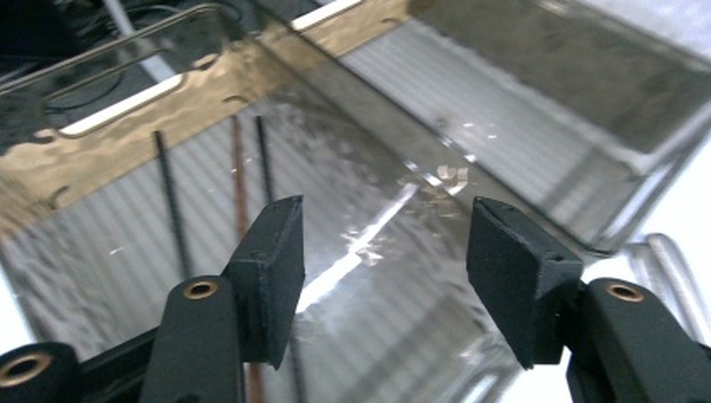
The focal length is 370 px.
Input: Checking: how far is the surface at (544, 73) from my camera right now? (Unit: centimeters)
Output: 28.5 centimeters from the camera.
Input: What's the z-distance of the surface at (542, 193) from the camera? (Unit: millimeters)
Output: Close to 253 millimeters.
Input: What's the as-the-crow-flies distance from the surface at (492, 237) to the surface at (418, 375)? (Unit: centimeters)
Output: Estimated: 13.1 centimeters.
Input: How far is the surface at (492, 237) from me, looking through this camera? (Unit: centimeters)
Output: The surface at (492, 237) sits about 8.9 centimeters away.
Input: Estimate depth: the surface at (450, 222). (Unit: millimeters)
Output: About 174 millimeters.
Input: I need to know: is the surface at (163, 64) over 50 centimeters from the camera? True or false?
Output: false
